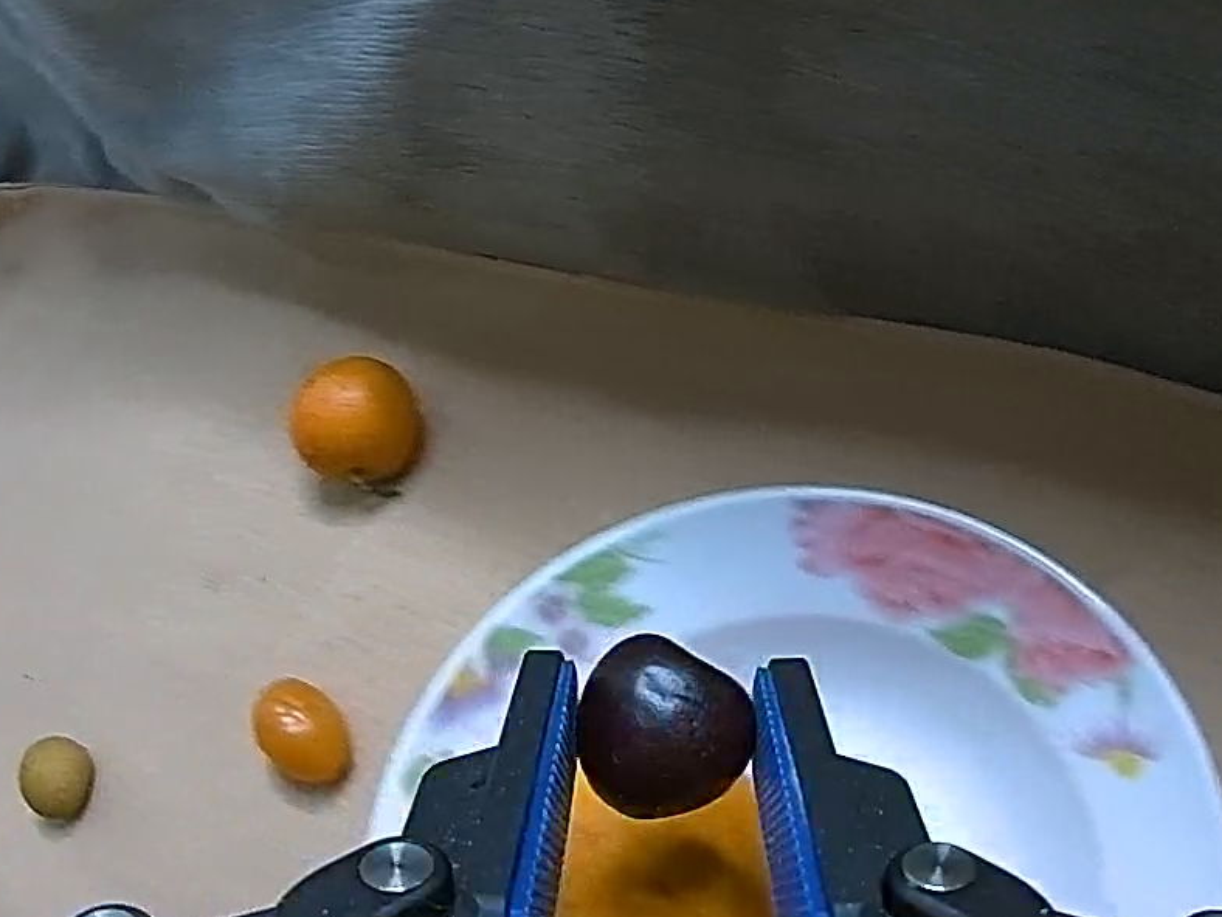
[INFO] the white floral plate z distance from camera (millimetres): 184
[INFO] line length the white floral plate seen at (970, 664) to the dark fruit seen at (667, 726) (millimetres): 96
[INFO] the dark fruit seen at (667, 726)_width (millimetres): 22
